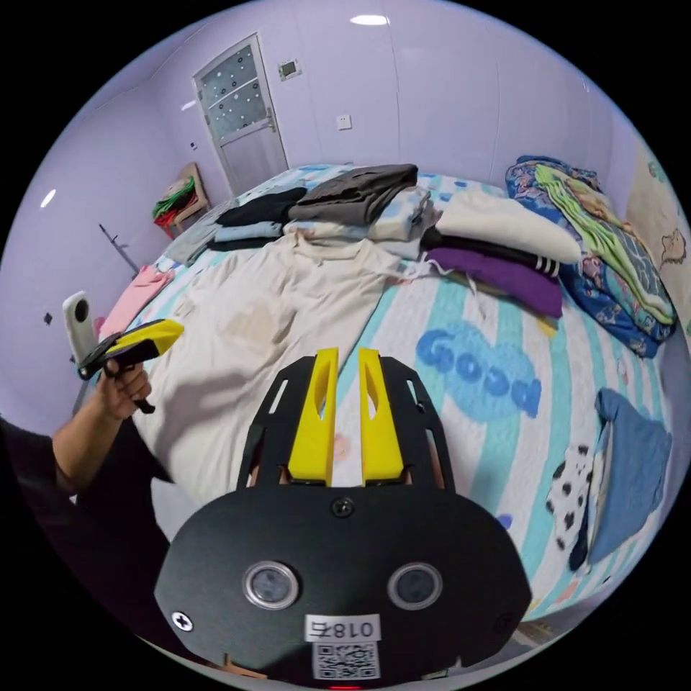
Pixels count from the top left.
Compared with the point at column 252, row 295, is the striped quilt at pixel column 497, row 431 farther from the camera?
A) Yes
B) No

B

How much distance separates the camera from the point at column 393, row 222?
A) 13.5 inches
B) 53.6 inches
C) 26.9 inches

A

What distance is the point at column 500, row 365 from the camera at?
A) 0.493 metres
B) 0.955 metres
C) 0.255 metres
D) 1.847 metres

C

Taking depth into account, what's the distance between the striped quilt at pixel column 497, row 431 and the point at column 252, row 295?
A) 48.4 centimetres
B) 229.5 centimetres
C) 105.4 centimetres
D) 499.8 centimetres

A

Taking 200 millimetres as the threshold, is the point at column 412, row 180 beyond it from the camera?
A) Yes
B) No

A

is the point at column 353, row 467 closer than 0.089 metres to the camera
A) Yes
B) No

B

